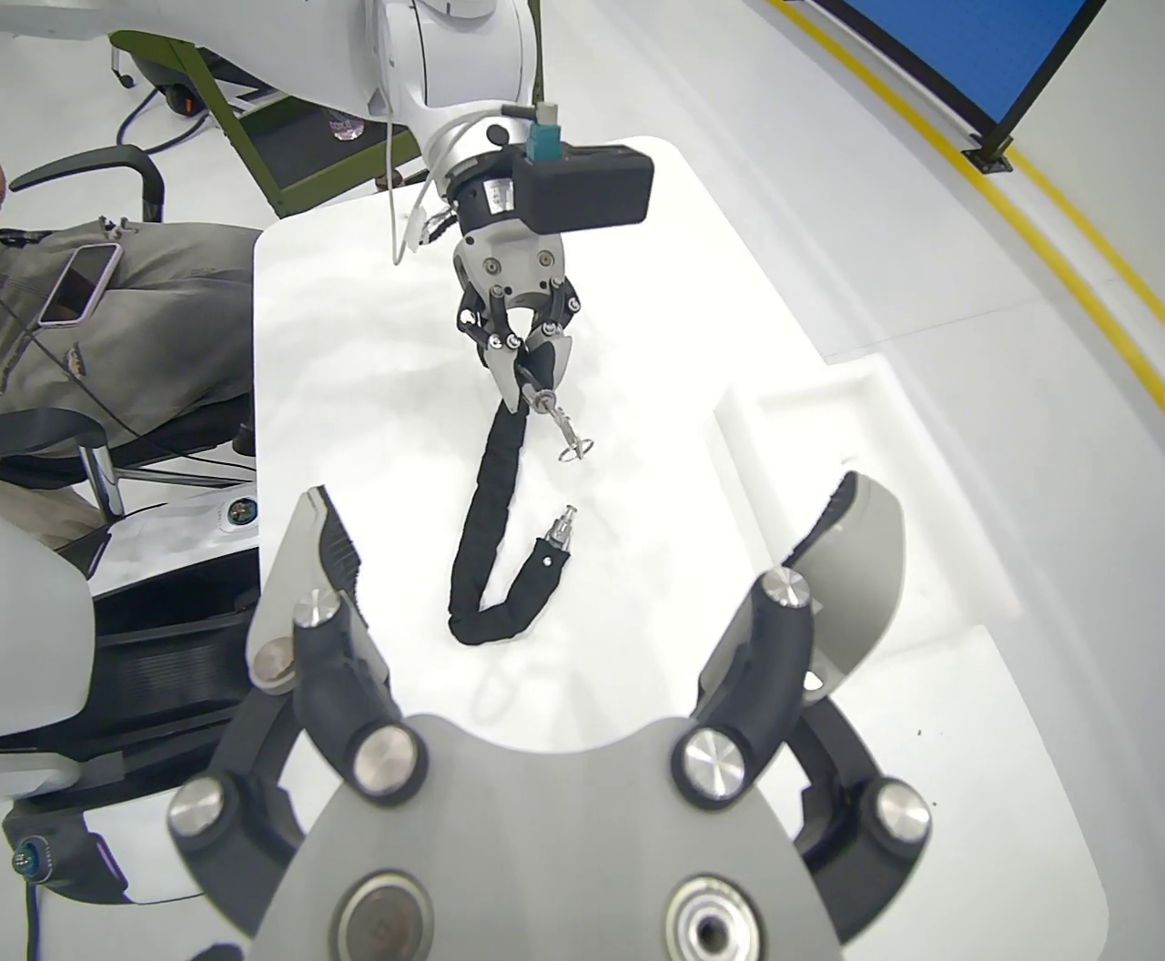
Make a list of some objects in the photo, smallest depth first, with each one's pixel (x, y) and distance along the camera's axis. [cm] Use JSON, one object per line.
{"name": "white foam tray", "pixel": [947, 797], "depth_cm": 30.4}
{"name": "black office chair", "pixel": [207, 428], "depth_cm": 63.4}

